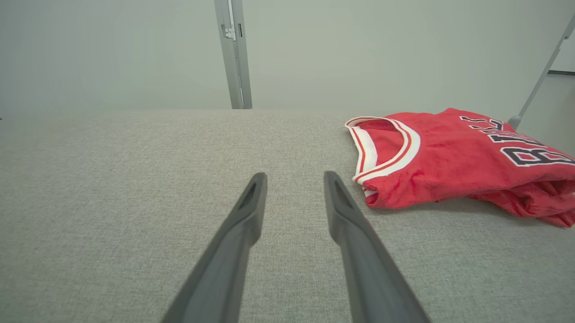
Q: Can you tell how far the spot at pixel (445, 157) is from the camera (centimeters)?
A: 22.6 cm
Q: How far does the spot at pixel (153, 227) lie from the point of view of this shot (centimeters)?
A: 21.4 cm
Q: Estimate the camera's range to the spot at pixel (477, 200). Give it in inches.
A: 9.5 in
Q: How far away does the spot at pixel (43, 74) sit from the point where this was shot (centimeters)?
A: 62.2 cm
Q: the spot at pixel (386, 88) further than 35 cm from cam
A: yes
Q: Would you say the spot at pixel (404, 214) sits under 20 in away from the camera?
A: yes
